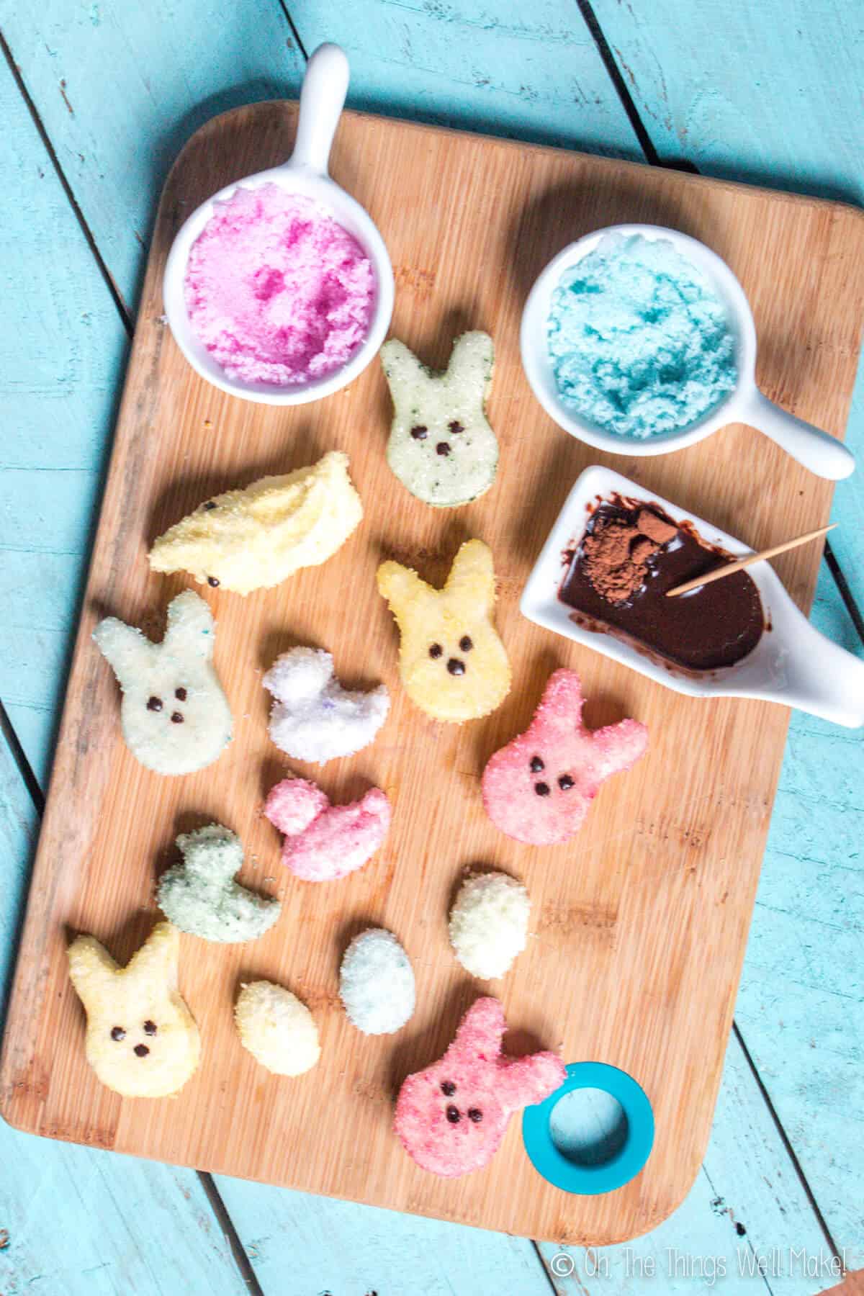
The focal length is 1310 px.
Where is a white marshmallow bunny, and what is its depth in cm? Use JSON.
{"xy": [170, 688], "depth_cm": 44.0}
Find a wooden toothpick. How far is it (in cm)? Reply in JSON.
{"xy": [747, 561], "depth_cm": 42.7}
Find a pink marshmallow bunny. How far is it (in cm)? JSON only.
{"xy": [470, 1095], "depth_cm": 44.4}
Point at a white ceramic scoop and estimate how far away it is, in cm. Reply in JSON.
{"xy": [328, 197], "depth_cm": 41.2}
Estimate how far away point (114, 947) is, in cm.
45.3
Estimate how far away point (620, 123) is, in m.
0.46
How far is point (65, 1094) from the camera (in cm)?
45.6
